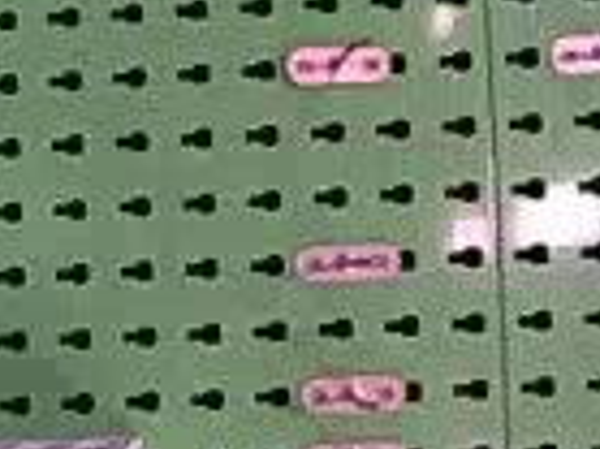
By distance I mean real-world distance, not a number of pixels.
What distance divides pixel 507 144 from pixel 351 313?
17.3cm

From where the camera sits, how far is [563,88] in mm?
728

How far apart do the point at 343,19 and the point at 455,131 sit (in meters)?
0.126

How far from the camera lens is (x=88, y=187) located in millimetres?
705

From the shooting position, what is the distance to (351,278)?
71.1cm

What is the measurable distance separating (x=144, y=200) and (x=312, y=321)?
0.525 feet

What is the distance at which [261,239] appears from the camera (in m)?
0.710

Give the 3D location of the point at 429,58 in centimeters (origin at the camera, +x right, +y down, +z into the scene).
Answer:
(9.6, -12.5, 72.4)

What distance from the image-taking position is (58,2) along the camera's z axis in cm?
71.2

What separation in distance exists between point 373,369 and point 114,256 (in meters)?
0.214

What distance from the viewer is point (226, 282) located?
706 mm

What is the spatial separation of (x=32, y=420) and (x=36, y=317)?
79 millimetres

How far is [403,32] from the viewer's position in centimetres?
72.5

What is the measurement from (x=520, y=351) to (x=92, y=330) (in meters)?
0.323

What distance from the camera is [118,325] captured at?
69.9 centimetres

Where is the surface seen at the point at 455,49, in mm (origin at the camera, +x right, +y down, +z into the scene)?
(115, -132, 725)

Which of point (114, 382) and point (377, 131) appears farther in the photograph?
point (377, 131)

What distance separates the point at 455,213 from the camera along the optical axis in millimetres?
718

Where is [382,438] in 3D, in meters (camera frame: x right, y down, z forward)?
(0.060, 0.161, 0.705)
